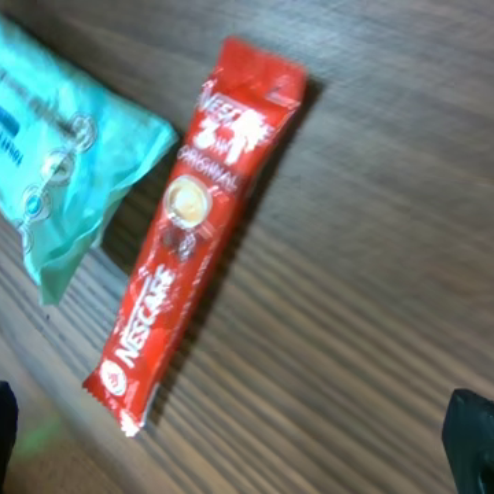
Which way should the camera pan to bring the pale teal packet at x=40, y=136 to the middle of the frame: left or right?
left

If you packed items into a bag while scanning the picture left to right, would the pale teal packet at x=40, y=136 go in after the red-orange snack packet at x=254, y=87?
no

